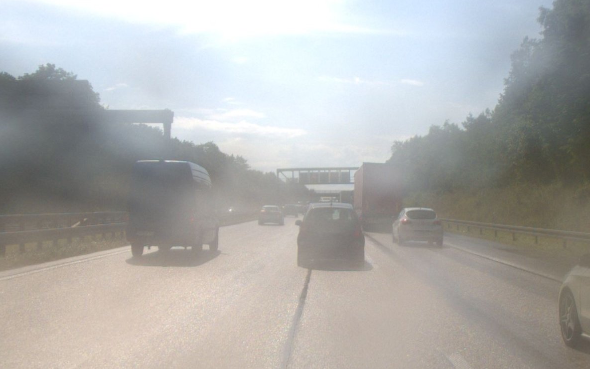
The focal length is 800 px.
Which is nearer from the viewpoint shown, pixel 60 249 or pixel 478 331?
pixel 478 331

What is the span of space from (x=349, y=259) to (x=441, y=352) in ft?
38.1

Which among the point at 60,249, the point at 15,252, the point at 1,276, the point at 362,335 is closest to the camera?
the point at 362,335

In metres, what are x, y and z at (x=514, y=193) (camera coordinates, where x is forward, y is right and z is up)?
(58.50, 16.13, -0.65)

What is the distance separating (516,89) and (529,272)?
181 feet

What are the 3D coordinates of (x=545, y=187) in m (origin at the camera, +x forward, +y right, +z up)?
(50.40, 15.95, -0.20)

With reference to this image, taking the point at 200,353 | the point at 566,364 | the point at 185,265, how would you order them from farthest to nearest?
the point at 185,265, the point at 200,353, the point at 566,364

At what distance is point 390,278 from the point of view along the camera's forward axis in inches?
680

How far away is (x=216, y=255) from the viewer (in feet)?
81.7

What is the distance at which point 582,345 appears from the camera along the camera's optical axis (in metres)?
8.59

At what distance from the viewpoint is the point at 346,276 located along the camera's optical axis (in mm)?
17976

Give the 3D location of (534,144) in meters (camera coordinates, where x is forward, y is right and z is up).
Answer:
(53.05, 16.03, 2.55)

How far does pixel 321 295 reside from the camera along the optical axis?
14120 mm

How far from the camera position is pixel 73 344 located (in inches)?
343

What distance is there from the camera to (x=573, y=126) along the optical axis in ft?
157

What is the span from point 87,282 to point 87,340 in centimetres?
730

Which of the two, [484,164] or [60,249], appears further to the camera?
[484,164]

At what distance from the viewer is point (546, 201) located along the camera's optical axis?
46.2 m

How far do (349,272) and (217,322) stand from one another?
8.95m

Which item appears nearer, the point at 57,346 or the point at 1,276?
the point at 57,346

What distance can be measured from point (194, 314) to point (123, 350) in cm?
264

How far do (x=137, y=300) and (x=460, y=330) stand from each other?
5363 mm

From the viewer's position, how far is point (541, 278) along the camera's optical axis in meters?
17.8
